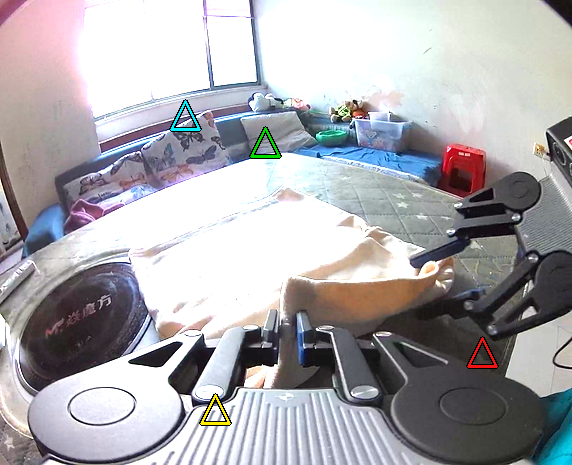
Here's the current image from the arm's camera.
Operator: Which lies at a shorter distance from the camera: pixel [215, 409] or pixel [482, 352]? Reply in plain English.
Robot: Of pixel [215, 409] and pixel [482, 352], the one in front from the camera's view is pixel [215, 409].
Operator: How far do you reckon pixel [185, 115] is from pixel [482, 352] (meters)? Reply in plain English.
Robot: As the crow flies, pixel [185, 115] to pixel [482, 352] is 2.84 meters.
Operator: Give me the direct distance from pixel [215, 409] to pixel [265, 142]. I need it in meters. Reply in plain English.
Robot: Measured in 3D, the distance from pixel [215, 409] to pixel [265, 142] is 2.29 meters.
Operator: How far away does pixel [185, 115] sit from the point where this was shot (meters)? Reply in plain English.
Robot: Judging by eye, pixel [185, 115] is 2.30 meters from the camera.
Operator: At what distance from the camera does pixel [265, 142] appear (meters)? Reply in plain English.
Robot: Pixel [265, 142] appears at a camera distance of 2.13 meters.
